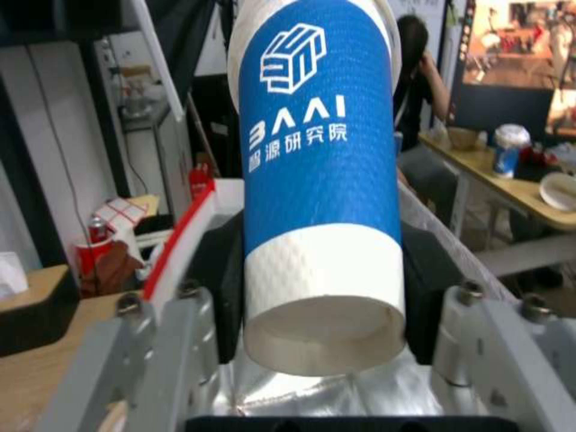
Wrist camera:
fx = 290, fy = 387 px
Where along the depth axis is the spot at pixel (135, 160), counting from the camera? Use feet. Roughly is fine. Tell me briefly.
Depth: 5 ft.
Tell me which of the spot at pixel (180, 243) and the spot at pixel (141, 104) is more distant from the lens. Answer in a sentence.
The spot at pixel (141, 104) is the more distant one.
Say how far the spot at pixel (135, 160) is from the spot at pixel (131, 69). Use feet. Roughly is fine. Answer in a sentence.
I'd say 3 ft.
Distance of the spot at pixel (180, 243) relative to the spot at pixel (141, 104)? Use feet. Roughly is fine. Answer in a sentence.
I get 5 ft.
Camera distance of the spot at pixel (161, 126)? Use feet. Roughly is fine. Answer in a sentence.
That's 5 ft.
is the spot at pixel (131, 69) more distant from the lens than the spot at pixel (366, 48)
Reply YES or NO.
YES
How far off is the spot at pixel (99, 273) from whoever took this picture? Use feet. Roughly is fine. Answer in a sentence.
It's about 3 ft away.
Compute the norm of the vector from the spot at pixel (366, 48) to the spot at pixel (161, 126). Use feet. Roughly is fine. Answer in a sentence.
I get 6 ft.
